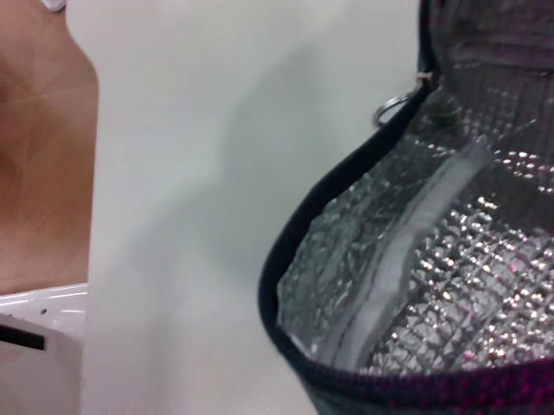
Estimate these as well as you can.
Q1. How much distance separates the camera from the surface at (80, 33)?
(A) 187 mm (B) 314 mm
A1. B

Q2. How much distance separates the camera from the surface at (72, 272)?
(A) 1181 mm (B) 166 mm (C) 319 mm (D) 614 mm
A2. A

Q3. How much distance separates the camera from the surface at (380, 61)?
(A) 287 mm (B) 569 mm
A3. A

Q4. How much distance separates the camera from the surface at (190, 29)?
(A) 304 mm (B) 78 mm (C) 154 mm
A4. A

